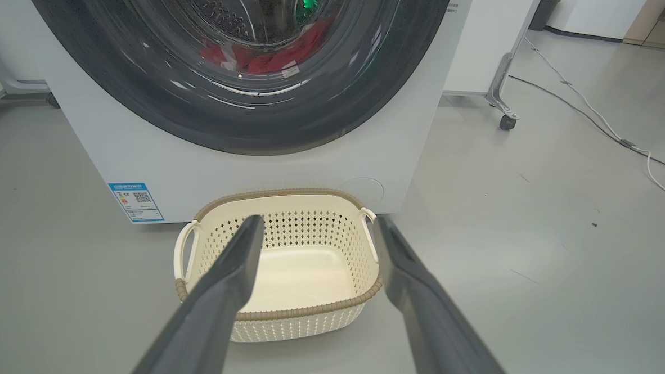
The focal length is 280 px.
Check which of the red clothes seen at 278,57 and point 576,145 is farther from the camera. point 576,145
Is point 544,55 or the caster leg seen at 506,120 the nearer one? caster leg seen at 506,120
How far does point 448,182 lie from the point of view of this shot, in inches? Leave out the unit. 31.4
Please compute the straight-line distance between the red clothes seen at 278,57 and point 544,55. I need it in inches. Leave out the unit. 94.5
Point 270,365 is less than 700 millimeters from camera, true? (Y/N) Y
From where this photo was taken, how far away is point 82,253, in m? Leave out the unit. 0.518
